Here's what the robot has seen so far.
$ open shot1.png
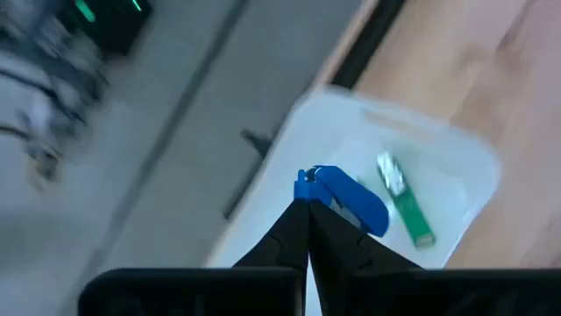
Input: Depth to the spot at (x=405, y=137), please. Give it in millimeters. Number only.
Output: 207
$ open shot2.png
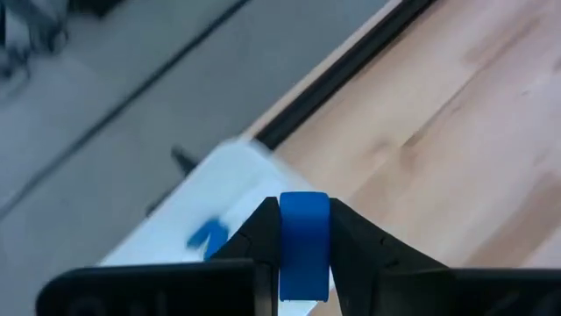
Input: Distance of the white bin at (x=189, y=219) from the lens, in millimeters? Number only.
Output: 253
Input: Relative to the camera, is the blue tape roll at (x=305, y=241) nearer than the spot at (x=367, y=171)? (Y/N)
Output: Y
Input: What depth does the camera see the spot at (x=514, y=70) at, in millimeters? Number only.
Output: 281
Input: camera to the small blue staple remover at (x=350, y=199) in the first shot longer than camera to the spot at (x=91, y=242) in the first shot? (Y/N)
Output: N
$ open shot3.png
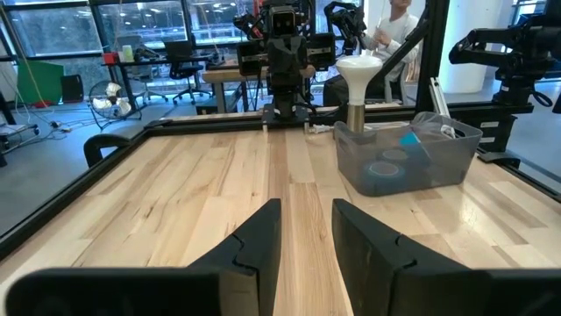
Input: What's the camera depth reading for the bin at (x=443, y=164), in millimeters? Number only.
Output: 419
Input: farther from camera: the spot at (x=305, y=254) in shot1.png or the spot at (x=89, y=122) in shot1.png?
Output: spot at (x=89, y=122) in shot1.png
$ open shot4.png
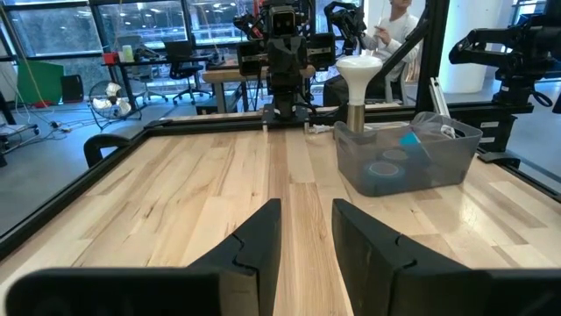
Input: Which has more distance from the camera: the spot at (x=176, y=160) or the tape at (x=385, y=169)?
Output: spot at (x=176, y=160)
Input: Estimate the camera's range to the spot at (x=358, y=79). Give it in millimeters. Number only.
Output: 574
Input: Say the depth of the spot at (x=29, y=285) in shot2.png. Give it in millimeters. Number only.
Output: 1408
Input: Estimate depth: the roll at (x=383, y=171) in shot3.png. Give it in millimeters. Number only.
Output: 412
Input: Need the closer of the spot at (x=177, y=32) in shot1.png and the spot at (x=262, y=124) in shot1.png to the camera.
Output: spot at (x=262, y=124) in shot1.png
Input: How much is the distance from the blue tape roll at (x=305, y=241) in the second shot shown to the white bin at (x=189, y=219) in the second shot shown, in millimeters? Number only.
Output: 185
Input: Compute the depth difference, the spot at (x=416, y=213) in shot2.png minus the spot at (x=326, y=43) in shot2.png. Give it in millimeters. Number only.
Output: -1234
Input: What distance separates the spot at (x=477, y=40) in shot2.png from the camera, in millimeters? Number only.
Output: 304
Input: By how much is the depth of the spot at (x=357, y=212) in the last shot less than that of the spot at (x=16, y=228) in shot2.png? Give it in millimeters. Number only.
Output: 1485
